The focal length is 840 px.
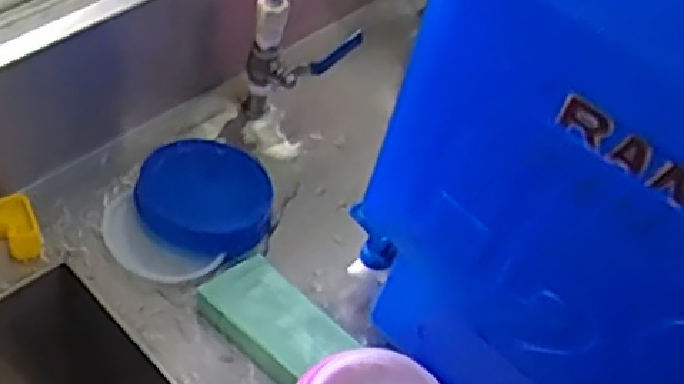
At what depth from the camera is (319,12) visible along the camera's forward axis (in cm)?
99.7

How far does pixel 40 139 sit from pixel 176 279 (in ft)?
0.61

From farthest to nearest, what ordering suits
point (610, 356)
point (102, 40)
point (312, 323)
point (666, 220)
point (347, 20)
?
point (347, 20) → point (102, 40) → point (312, 323) → point (610, 356) → point (666, 220)

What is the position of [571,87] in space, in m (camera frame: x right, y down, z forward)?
(0.107, -0.050, 0.455)

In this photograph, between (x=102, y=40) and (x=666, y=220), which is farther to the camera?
(x=102, y=40)

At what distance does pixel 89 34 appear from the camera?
0.75 meters

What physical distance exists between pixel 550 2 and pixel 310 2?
1.877 ft

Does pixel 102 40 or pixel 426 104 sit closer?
pixel 426 104

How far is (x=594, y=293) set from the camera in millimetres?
500

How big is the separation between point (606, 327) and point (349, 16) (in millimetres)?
573

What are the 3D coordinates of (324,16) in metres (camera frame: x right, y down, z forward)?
(-0.025, -0.199, 1.000)

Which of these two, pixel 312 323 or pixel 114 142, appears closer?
pixel 312 323

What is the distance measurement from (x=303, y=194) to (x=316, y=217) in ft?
0.08

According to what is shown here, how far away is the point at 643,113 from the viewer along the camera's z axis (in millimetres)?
441

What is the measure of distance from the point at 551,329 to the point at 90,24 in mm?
454

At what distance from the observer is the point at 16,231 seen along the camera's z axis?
25.97 inches

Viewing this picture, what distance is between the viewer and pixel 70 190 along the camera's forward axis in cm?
76.9

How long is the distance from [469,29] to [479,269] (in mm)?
149

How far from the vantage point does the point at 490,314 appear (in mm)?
562

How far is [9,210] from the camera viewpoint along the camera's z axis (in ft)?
2.22

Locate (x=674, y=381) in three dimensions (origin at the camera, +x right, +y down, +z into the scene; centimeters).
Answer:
(17.1, 10.3, 49.8)

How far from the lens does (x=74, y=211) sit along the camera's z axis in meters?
0.71

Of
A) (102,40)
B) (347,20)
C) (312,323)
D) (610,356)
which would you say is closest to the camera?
(610,356)
